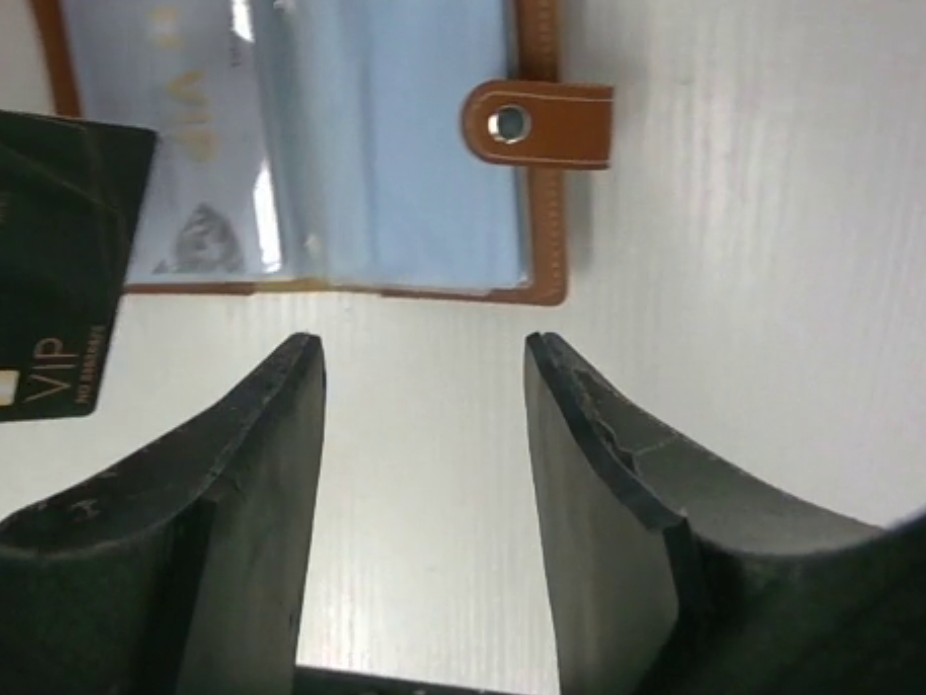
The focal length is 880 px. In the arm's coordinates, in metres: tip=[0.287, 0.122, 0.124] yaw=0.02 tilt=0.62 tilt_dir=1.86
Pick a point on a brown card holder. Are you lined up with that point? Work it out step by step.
Brown card holder: pixel (533, 124)
Going straight down, the gripper lands at: (490, 208)
Offset right in the picture ≈ 0.013 m
Offset up in the picture ≈ 0.026 m
Picture right, in the arm's axes = (cos(yaw), sin(yaw)) = (cos(0.02), sin(0.02)) = (1.000, 0.020)
Picture up, in the arm's axes = (-sin(yaw), cos(yaw)) = (-0.020, 1.000)
Move = offset right × picture right + offset up × picture up = 0.013 × (1.000, 0.020) + 0.026 × (-0.020, 1.000) = (0.012, 0.026) m
Goal = tip + move = (0.287, 0.122) + (0.012, 0.026) = (0.299, 0.148) m
Length of the move = √(0.012² + 0.026²) = 0.029 m
Lined up (within 0.02 m)? 0.029 ≥ 0.02, so no
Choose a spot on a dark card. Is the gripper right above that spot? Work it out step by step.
Dark card: pixel (21, 185)
Going straight down, the gripper lands at: (490, 208)
Offset right in the picture ≈ -0.101 m
Offset up in the picture ≈ 0.015 m
Picture right, in the arm's axes = (cos(yaw), sin(yaw)) = (cos(0.02), sin(0.02)) = (1.000, 0.020)
Picture up, in the arm's axes = (-sin(yaw), cos(yaw)) = (-0.020, 1.000)
Move = offset right × picture right + offset up × picture up = -0.101 × (1.000, 0.020) + 0.015 × (-0.020, 1.000) = (-0.101, 0.013) m
Goal = tip + move = (0.287, 0.122) + (-0.101, 0.013) = (0.186, 0.135) m
Length of the move = √((-0.101)² + 0.013²) = 0.102 m
Lined up (within 0.02 m)? 0.102 ≥ 0.02, so no
